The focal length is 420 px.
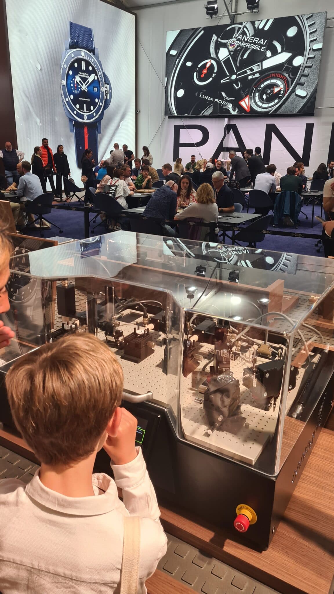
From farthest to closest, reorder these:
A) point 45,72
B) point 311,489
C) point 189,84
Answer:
point 189,84
point 45,72
point 311,489

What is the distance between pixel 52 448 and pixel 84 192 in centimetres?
1019

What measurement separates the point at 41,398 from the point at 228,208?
5547 millimetres

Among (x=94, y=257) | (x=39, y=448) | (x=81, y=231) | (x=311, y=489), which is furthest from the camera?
(x=81, y=231)

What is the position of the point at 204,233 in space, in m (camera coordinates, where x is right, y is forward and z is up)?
(0.44, 5.01, 0.75)

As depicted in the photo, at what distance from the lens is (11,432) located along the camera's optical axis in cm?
149

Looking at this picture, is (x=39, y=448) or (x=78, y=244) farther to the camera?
(x=78, y=244)

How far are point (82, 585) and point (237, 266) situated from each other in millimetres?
1415

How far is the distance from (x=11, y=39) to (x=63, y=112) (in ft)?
6.60

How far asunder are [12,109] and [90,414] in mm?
10173

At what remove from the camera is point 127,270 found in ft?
5.71

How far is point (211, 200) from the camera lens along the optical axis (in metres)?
4.85

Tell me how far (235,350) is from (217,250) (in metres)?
1.05

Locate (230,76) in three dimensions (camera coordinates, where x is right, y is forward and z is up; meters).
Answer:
(1.68, 11.32, 5.90)

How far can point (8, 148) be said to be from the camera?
8.61 metres

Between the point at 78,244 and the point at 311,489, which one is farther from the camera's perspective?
the point at 78,244

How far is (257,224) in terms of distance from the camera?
512 centimetres

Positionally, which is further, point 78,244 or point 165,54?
point 165,54

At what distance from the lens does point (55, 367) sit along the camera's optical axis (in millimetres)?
662

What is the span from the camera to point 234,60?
36.7 ft

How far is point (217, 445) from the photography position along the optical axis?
1088 mm

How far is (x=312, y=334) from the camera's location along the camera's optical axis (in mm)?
1300

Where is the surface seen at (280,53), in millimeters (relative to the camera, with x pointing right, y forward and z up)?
(2863, 10664, 6132)
